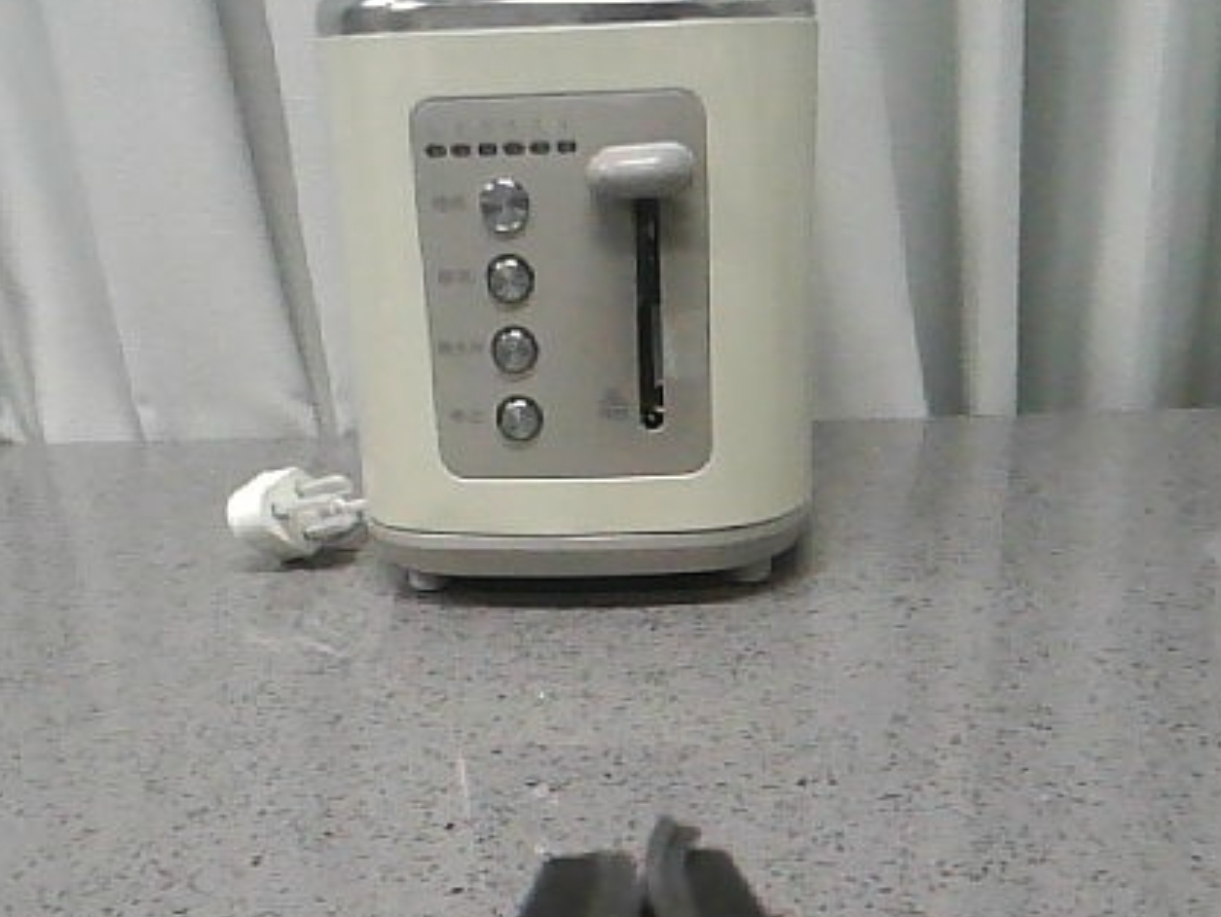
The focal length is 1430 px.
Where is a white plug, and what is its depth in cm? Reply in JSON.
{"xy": [290, 512], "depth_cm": 49.6}
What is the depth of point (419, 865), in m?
0.314
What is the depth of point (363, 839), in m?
0.326
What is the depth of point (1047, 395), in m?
0.710
